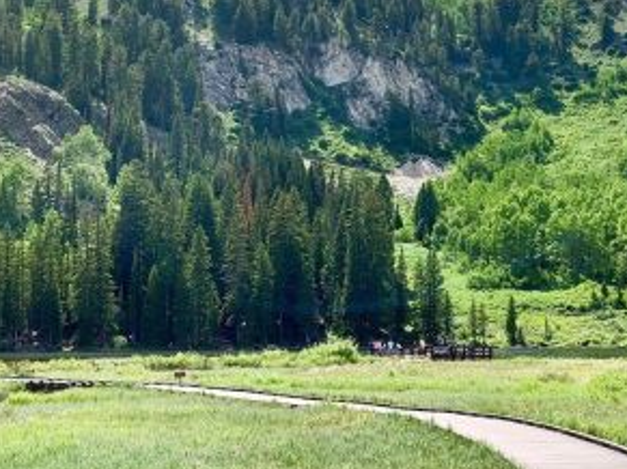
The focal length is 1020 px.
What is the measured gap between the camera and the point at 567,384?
6205cm

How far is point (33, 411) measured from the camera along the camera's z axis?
165 feet

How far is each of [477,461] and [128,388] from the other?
39.4 metres

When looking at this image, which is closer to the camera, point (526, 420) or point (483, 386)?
point (526, 420)

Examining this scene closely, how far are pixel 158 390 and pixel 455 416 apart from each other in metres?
24.4

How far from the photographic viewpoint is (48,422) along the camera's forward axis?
42967 mm

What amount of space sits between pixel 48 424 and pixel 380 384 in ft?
87.6

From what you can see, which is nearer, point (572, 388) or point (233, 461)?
point (233, 461)

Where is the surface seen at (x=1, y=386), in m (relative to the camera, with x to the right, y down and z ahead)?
(-19.27, 9.45, 66.56)

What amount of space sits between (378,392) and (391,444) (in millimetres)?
27386

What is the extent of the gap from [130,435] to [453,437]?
11988 millimetres

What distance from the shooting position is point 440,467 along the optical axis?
26.2m

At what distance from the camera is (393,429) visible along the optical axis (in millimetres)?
34832

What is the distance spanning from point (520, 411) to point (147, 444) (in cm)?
1581

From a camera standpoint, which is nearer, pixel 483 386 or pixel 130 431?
pixel 130 431

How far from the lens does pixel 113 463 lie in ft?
96.8

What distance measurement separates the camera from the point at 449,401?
160ft

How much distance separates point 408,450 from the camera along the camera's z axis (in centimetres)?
2964

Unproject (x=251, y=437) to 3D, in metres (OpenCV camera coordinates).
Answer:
(-2.03, 6.77, 34.58)

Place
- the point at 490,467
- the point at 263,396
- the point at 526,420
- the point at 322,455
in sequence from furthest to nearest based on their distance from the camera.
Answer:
the point at 263,396, the point at 526,420, the point at 322,455, the point at 490,467

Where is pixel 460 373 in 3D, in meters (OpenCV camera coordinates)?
(10.85, 10.31, 75.08)

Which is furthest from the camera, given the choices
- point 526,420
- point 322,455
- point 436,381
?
point 436,381

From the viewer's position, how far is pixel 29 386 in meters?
66.6
